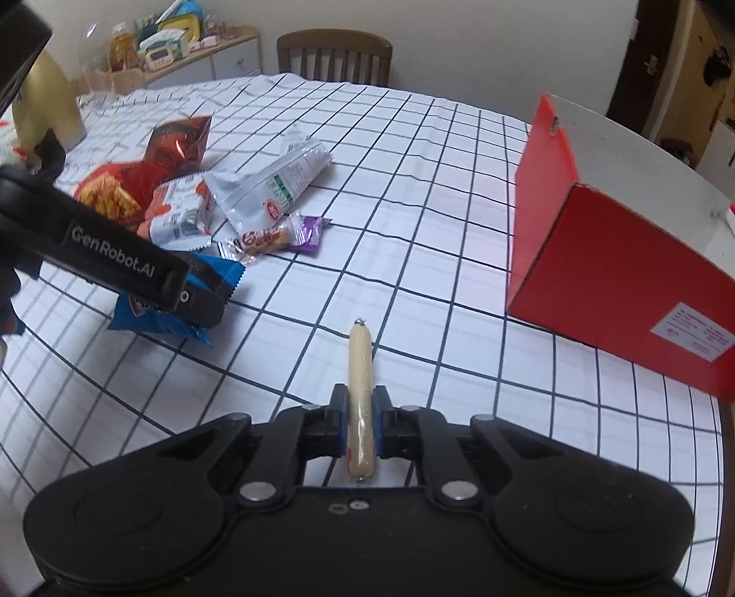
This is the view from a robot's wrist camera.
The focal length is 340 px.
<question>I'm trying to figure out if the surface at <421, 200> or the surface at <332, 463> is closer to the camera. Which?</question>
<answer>The surface at <332, 463></answer>
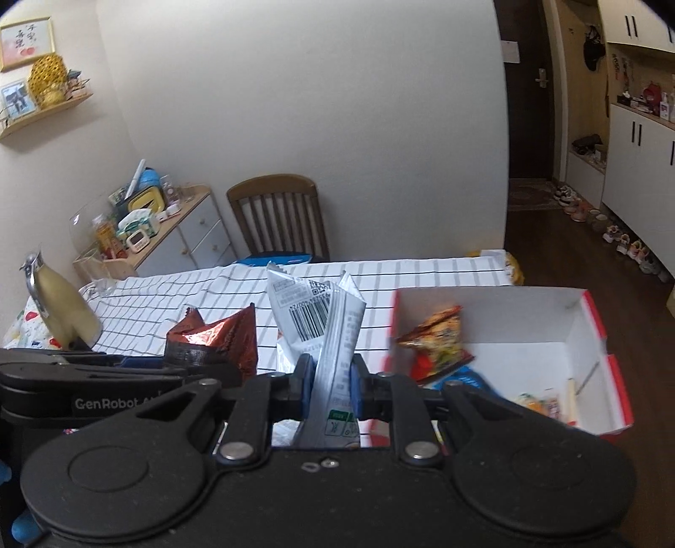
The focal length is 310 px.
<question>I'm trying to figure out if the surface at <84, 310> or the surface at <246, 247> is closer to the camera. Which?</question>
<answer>The surface at <84, 310></answer>
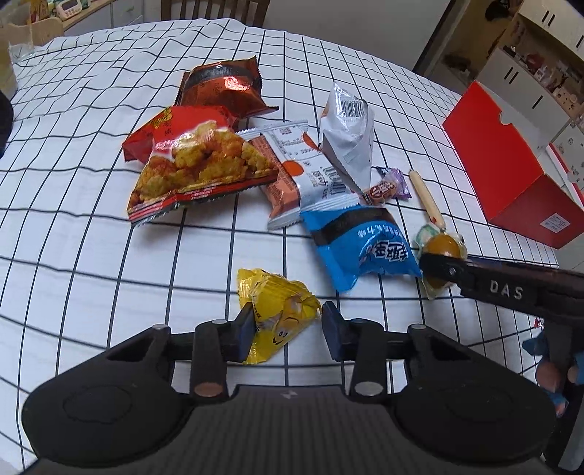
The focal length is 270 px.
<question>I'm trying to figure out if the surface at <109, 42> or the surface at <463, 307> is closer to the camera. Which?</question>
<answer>The surface at <463, 307></answer>
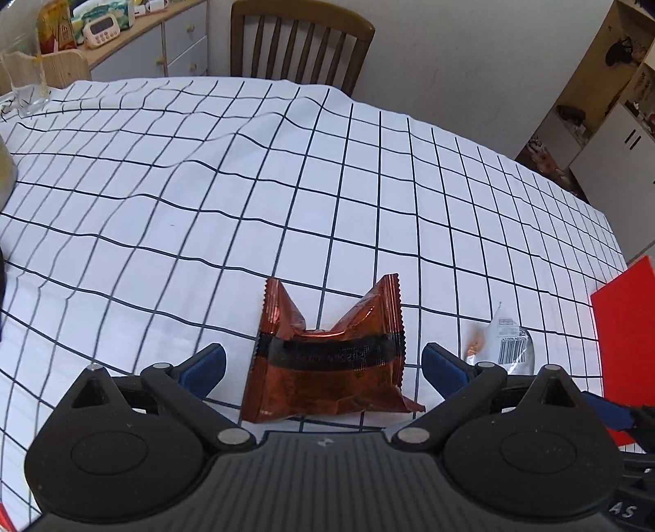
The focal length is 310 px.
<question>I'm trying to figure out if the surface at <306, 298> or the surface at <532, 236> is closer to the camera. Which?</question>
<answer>The surface at <306, 298></answer>
